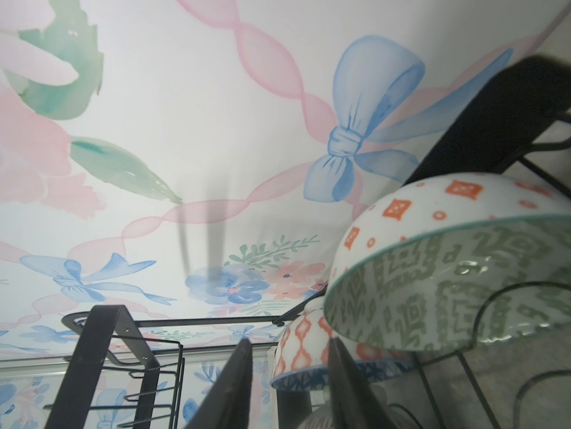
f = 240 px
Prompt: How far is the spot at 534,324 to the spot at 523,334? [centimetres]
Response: Approx. 0.8 cm.

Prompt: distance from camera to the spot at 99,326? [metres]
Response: Approx. 0.160 m.

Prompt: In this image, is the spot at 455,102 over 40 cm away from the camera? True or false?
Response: False.

